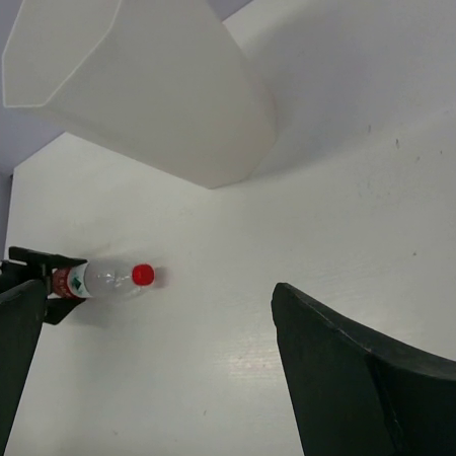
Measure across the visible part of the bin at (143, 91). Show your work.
True size ≈ 32.0 cm
Opposite edges: (16, 18), (275, 122)
Size in pixels = sqrt((275 - 16)^2 + (122 - 18)^2) = 279 px
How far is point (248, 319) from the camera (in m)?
0.476
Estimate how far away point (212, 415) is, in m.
0.476
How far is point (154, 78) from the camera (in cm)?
34.1
